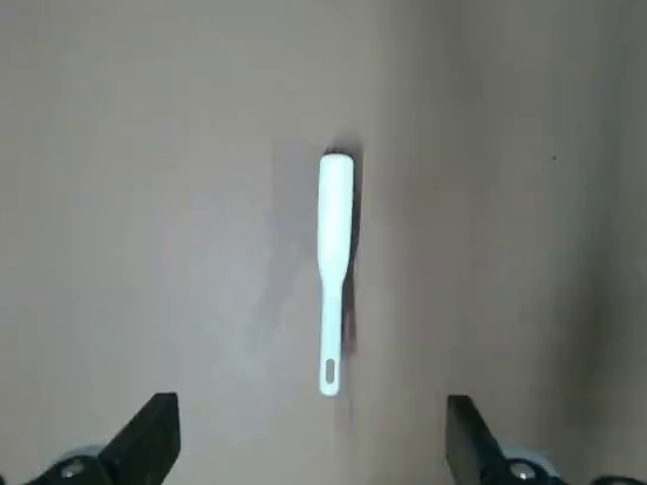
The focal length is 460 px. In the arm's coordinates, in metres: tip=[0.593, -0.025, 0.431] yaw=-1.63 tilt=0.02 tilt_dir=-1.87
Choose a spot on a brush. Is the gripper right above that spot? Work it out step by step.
Brush: pixel (335, 218)
Going straight down, the gripper lands at: (331, 255)
Gap right in the picture ≈ 0.005 m
Gap up in the picture ≈ 0.043 m
Picture right, in the arm's axes = (cos(yaw), sin(yaw)) = (cos(-1.63), sin(-1.63)) = (-0.059, -0.998)
Picture up, in the arm's axes = (-sin(yaw), cos(yaw)) = (0.998, -0.059)
Move = gap right · picture right + gap up · picture up = 0.005 · (-0.059, -0.998) + 0.043 · (0.998, -0.059) = (0.043, -0.008) m
Goal = tip + move = (0.593, -0.025) + (0.043, -0.008) = (0.636, -0.033) m
Distance to move = √(0.043² + (-0.008)²) = 0.044 m
Lined up (within 0.02 m)? 0.044 ≥ 0.02, so no
